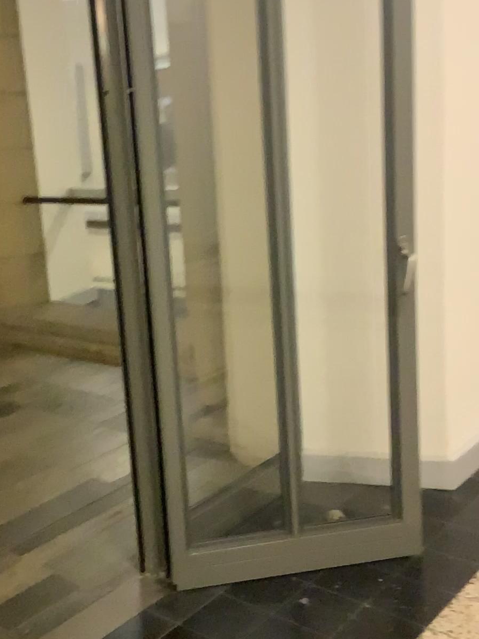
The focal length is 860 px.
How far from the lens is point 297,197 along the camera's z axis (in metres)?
2.80

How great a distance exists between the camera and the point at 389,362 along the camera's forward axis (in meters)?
2.75

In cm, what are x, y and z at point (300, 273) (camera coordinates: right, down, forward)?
(22, -16, 310)

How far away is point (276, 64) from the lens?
2.48 meters

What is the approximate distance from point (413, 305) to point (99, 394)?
7.71 feet

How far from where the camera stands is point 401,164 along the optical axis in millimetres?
2622

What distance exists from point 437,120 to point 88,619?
6.57 feet

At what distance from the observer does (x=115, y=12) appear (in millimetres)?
2424

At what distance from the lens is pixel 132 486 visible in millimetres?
2818

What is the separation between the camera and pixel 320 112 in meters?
3.03

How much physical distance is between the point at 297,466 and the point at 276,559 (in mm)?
299

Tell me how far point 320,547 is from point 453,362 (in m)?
0.96

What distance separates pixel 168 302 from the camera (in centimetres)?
260

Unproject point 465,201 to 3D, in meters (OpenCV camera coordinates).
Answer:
(0.87, -0.46, 3.35)

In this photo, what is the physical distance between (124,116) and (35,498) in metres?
1.73

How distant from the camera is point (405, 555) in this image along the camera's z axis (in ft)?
9.45

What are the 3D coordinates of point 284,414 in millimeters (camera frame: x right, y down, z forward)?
(143, 301, 2767)
